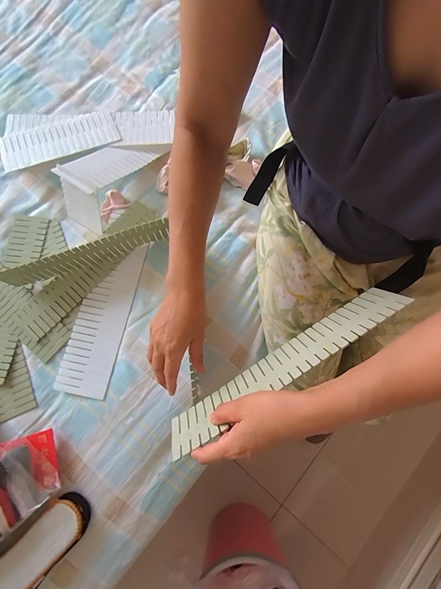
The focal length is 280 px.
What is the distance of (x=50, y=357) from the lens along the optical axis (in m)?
0.49

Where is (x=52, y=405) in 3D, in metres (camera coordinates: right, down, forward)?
(-0.290, 0.191, 0.475)

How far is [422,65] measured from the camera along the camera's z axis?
0.20 m

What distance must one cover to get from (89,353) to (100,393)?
7.2 cm

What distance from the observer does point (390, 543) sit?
0.76 m

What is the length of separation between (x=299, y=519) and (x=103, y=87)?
1670 mm

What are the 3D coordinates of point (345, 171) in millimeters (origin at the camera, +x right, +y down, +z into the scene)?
(132, -130, 292)

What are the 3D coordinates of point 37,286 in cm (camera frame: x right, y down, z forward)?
(-34.6, -1.5, 52.0)

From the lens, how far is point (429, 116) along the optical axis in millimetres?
208

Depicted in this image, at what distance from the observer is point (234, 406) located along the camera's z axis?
0.951ft

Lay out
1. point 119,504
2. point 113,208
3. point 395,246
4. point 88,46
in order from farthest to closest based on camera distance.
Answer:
point 88,46
point 113,208
point 119,504
point 395,246

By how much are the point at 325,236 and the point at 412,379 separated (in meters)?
0.24

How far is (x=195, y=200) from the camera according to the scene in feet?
1.10

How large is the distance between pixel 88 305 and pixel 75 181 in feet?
0.71

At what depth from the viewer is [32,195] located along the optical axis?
0.56 metres

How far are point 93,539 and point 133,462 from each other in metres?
0.12

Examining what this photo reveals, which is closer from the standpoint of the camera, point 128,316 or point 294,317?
point 294,317

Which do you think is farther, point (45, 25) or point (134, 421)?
point (45, 25)

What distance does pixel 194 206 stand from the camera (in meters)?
0.34

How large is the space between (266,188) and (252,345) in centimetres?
28.0

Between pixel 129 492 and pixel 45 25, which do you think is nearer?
pixel 129 492

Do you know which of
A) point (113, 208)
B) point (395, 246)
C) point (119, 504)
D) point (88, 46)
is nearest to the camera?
point (395, 246)

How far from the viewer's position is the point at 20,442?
42.5 centimetres
